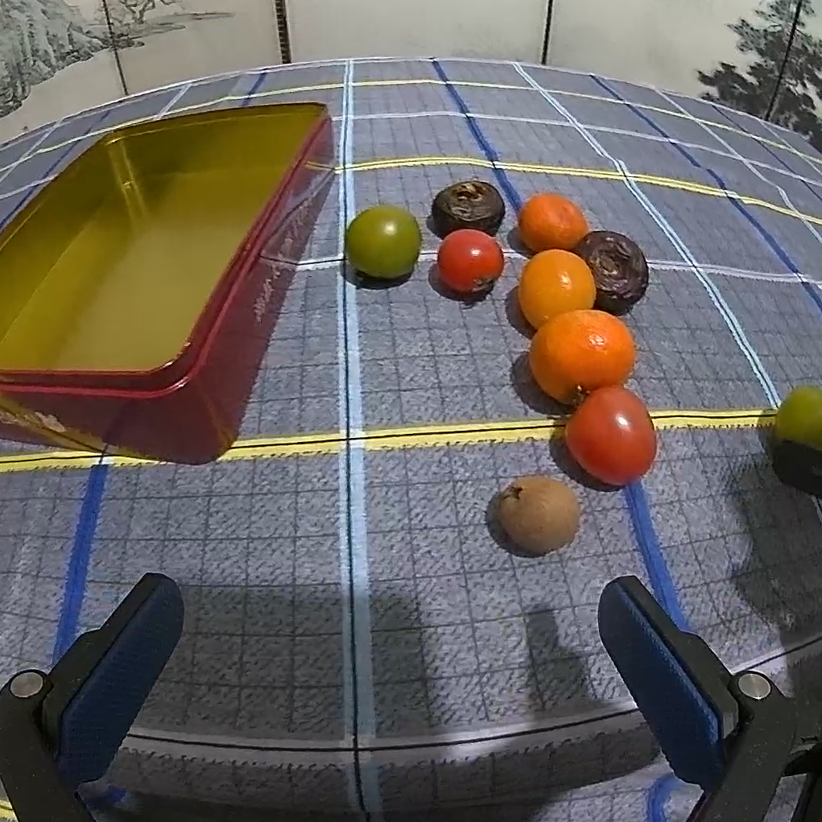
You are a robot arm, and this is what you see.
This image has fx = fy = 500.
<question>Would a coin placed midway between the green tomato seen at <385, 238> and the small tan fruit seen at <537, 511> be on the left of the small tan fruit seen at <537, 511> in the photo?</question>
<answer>yes</answer>
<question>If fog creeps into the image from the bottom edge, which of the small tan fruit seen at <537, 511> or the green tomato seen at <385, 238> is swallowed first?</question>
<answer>the small tan fruit</answer>
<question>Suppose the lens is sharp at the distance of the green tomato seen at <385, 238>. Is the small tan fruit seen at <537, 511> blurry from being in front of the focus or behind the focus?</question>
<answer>in front of the focus</answer>
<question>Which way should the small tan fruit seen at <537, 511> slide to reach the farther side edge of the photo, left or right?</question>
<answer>left</answer>
